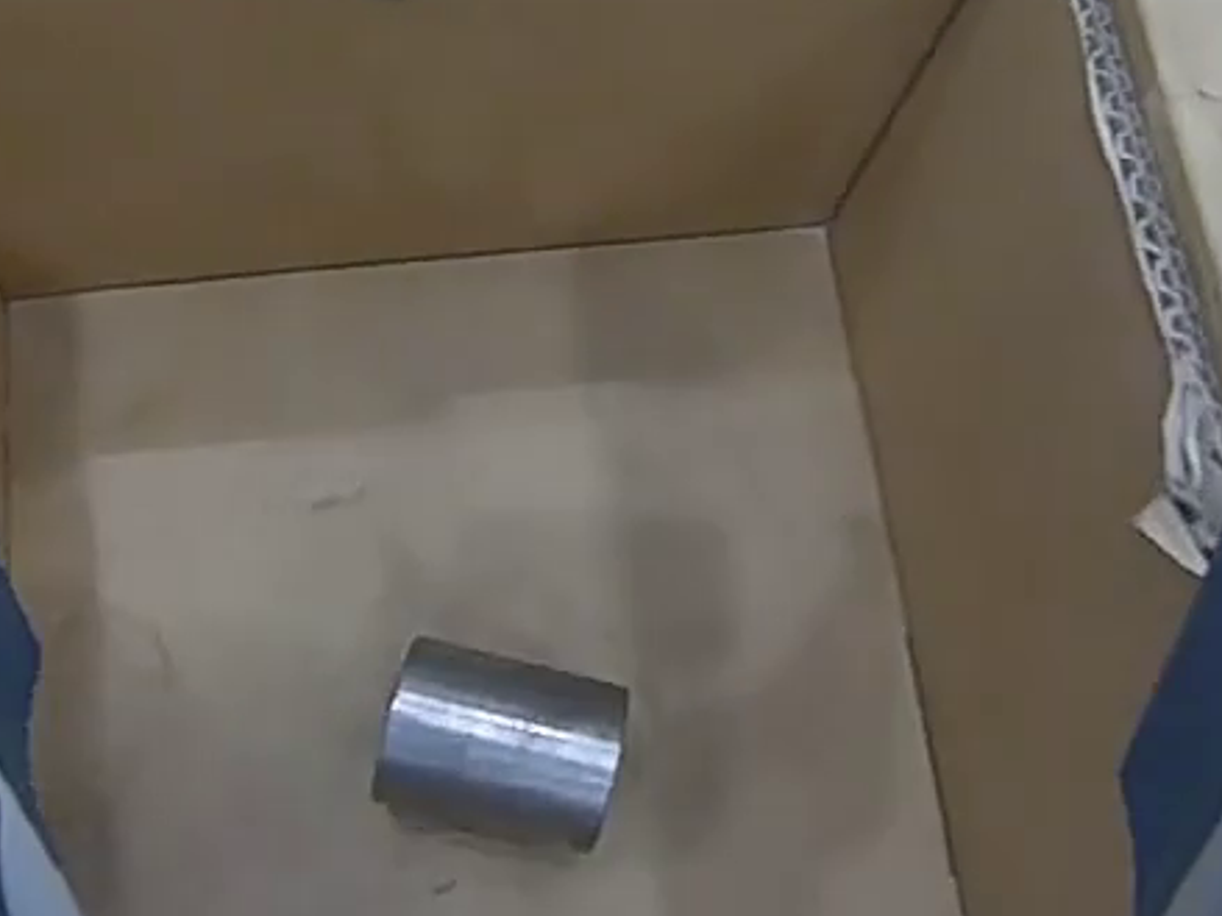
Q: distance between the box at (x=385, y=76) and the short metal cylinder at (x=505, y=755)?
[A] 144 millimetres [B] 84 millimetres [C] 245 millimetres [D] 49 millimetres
A
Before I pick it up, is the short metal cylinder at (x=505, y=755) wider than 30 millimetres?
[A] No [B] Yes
B
